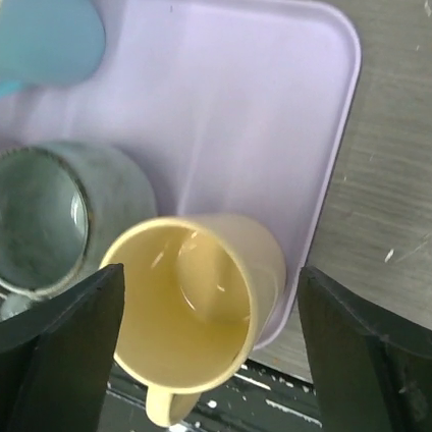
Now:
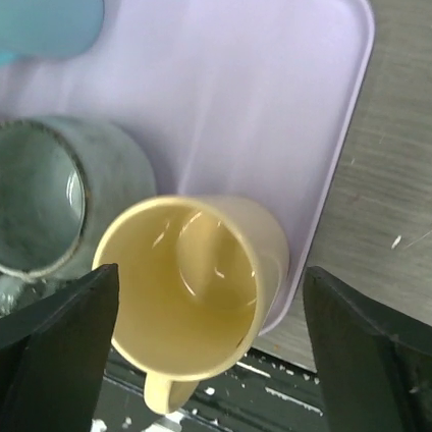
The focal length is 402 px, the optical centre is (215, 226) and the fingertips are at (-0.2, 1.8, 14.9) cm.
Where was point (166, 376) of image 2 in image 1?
[167, 389]
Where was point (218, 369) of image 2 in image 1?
[217, 380]
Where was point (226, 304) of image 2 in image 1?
[226, 318]
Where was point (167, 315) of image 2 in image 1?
[168, 330]
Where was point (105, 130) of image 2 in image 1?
[107, 154]
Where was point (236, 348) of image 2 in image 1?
[234, 360]
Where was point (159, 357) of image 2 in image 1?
[160, 370]
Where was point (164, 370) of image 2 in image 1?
[165, 383]
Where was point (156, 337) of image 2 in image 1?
[157, 351]
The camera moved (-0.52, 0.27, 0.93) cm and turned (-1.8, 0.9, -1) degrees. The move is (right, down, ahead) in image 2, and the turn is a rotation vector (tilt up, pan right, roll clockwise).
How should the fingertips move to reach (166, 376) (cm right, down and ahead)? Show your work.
Match in image 1: (167, 389)
Lens distortion: small
Without the rotation = (167, 389) rotated by (1.8, -0.9, 1) degrees = (158, 374)
Parallax in x = 158 - 166 = -8 px, too small to triangulate
Depth ≈ 17.5 cm
Right of the camera = (x - centre x) * depth / focal length = (166 - 215) * 17.5 / 402 = -2.1 cm
Down from the camera = (y - centre y) * depth / focal length = (376 - 226) * 17.5 / 402 = 6.5 cm
From the fingertips = (right, down, depth) - fingertips = (-2.1, 6.5, 17.5) - (-0.2, 1.8, 14.9) = (-1.9, 4.7, 2.6) cm
If I closed now, would that point be between the fingertips? no
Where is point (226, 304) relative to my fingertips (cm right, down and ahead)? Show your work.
Match in image 1: (226, 318)
Lens distortion: small
Without the rotation = (226, 318) rotated by (1.8, -0.9, 1) degrees = (218, 305)
Parallax in x = 218 - 226 = -8 px, too small to triangulate
Depth ≈ 25.6 cm
Right of the camera = (x - centre x) * depth / focal length = (226 - 215) * 25.6 / 402 = 0.7 cm
Down from the camera = (y - centre y) * depth / focal length = (304 - 226) * 25.6 / 402 = 5.0 cm
From the fingertips = (right, down, depth) - fingertips = (0.7, 5.0, 25.6) - (-0.2, 1.8, 14.9) = (0.9, 3.2, 10.7) cm
If I closed now, would that point be between the fingertips? no
